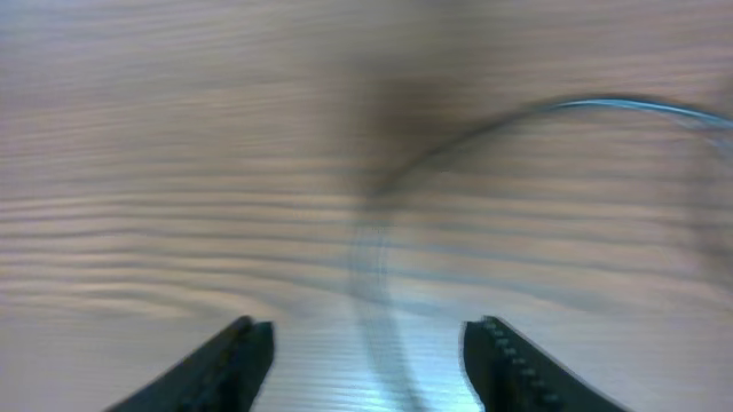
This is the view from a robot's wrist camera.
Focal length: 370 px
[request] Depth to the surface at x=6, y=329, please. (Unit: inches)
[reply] 9.9 in.
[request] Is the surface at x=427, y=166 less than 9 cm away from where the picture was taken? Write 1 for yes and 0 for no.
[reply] 0
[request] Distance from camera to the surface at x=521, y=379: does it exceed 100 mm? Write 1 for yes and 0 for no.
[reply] 0
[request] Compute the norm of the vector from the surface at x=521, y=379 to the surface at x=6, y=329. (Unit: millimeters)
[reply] 334 mm.
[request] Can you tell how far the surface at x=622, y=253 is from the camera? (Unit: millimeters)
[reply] 192 mm.
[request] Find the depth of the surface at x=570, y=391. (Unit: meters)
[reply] 0.061 m.
